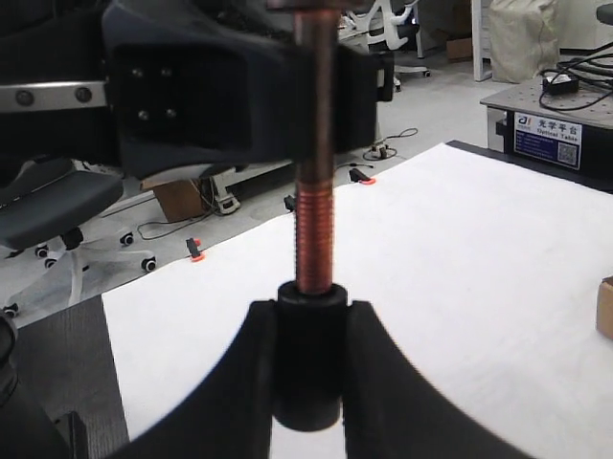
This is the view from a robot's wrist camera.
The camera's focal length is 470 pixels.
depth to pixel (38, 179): 1.90 m.
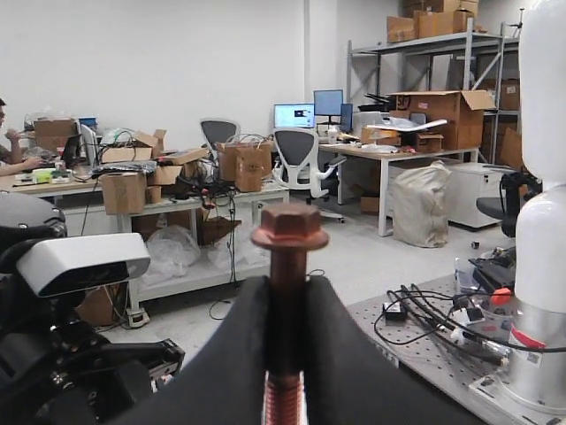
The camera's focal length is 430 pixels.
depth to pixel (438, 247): 3.09 m.
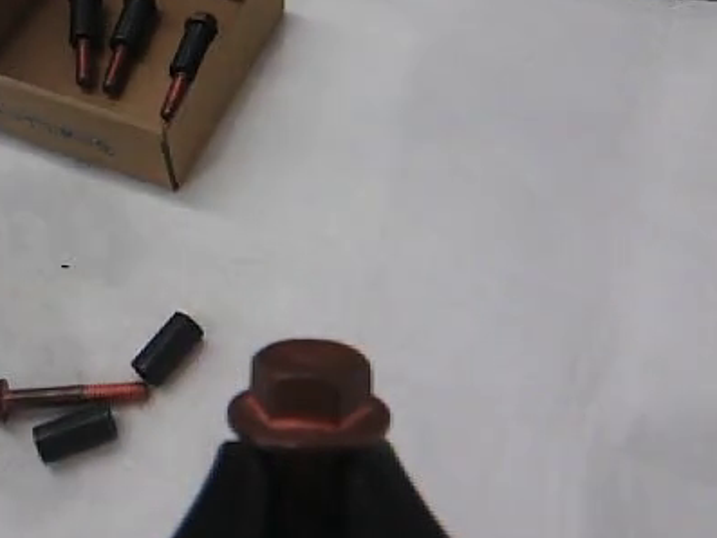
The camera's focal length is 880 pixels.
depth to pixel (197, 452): 0.41 m.
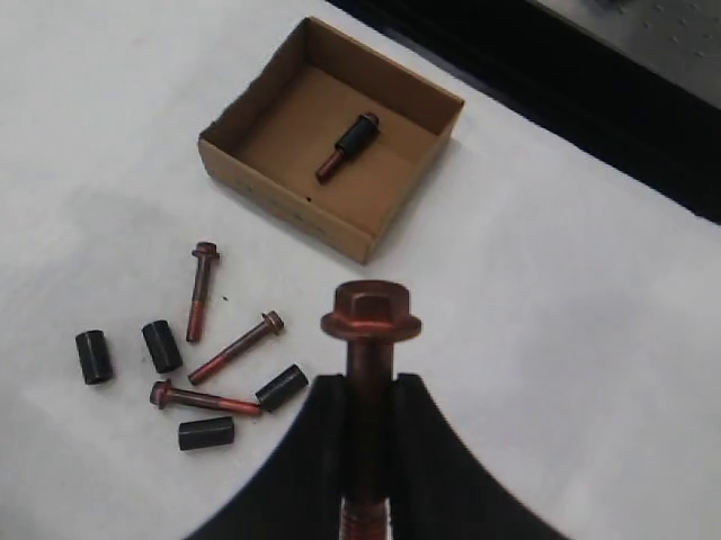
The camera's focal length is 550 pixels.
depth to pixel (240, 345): 0.39 m.
